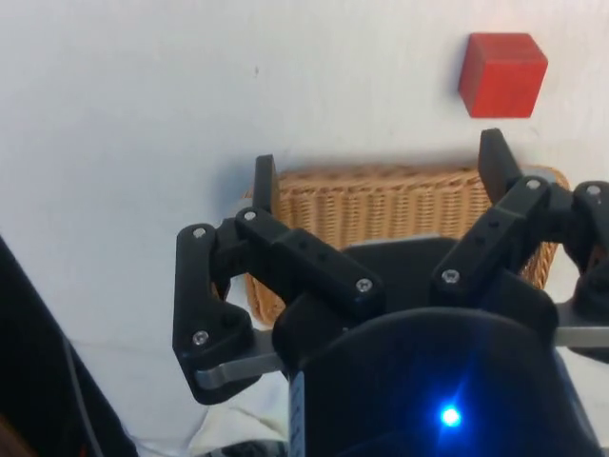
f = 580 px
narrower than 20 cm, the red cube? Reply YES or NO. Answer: YES
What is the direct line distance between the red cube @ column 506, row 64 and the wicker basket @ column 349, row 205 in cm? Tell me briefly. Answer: Estimated: 19.7 cm.
